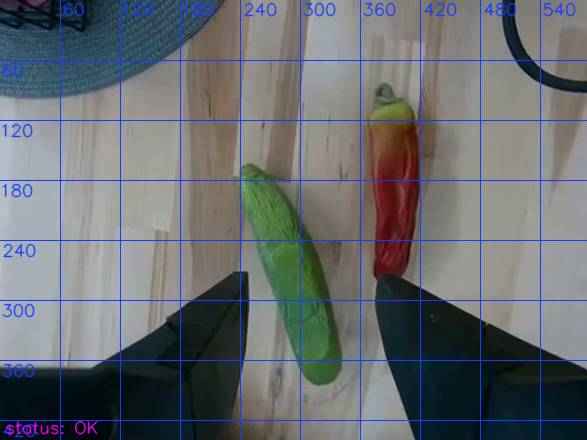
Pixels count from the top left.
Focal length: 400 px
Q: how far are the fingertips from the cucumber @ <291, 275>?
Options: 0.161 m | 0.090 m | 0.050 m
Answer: 0.161 m
